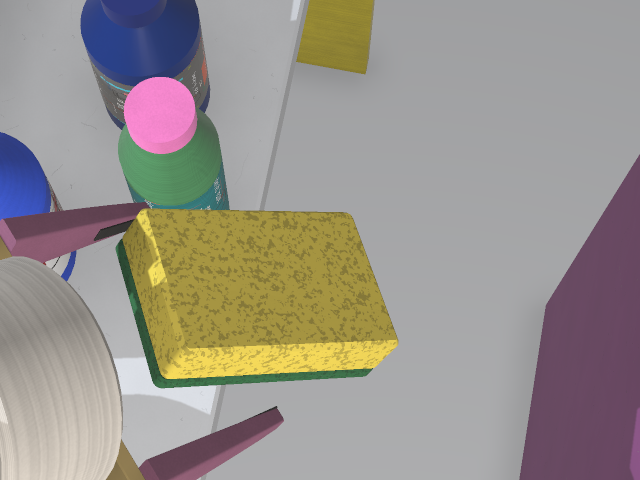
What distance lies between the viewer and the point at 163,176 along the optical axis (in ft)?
2.09

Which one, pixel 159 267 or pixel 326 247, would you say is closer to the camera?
pixel 159 267

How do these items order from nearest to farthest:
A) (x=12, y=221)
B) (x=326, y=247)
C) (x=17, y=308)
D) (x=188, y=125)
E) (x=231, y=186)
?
(x=17, y=308), (x=12, y=221), (x=326, y=247), (x=188, y=125), (x=231, y=186)

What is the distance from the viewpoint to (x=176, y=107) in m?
0.61

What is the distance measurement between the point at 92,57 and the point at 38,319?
0.852 feet

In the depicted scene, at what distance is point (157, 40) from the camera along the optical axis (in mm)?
673

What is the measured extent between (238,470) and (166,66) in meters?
0.84

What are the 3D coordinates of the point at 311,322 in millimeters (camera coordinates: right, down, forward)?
(-3, 31, 547)

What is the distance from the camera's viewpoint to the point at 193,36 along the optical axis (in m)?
0.69

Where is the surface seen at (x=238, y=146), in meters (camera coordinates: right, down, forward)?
(-0.043, -0.049, 0.764)

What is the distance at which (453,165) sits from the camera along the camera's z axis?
156.4 cm

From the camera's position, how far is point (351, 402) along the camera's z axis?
148.7cm

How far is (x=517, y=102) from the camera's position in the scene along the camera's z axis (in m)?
1.59

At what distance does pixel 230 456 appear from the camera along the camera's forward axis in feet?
1.69

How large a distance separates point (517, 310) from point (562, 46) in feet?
1.00

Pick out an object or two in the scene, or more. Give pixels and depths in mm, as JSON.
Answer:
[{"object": "bottle", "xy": [171, 149], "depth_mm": 618}]

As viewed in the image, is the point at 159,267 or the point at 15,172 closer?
the point at 159,267

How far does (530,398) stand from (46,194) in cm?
91.5
